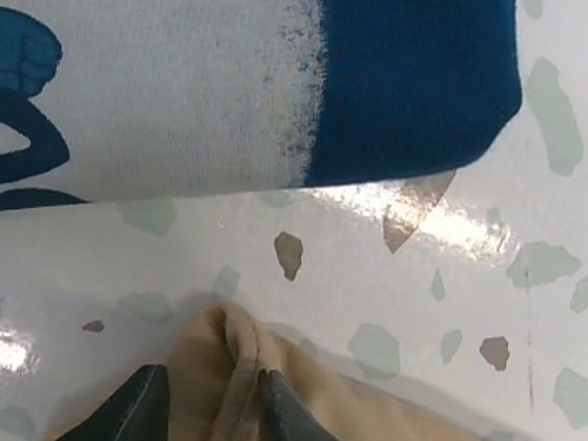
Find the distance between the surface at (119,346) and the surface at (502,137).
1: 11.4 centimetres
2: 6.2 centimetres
1
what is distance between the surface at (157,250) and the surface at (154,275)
0.6 centimetres
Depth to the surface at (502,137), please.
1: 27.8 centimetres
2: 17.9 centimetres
2
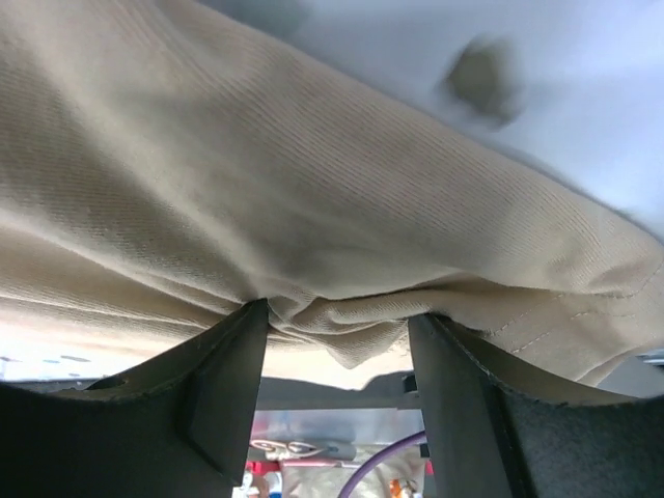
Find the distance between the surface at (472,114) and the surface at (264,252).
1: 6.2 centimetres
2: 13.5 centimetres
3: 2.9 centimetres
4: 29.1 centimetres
1
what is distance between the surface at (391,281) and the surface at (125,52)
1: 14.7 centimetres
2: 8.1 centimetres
2
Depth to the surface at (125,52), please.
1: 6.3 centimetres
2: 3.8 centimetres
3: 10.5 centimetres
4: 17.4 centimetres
1
